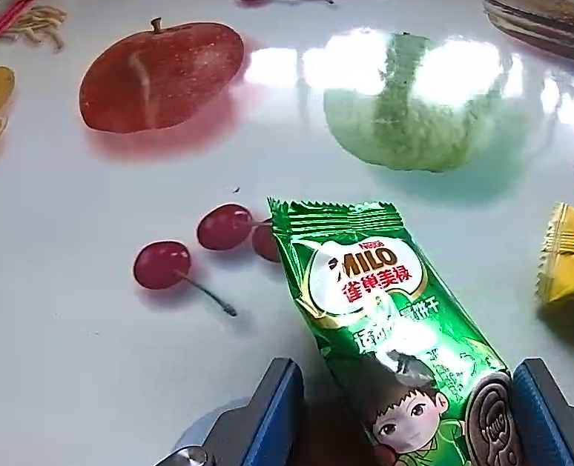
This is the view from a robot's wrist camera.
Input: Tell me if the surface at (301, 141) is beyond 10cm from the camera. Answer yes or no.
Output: Yes
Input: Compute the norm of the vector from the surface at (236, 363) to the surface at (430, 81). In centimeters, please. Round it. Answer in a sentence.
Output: The direct distance between the surface at (236, 363) and the surface at (430, 81) works out to 14cm.
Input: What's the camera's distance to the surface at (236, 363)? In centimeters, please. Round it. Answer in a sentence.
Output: Relative to the camera, the surface at (236, 363) sits at a depth of 13cm.
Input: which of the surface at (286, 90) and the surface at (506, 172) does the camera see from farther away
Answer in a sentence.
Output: Depth comparison of the surface at (286, 90) and the surface at (506, 172): the farther is the surface at (286, 90).
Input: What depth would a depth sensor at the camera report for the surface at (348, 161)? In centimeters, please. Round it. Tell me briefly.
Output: The depth at the surface at (348, 161) is 17cm.
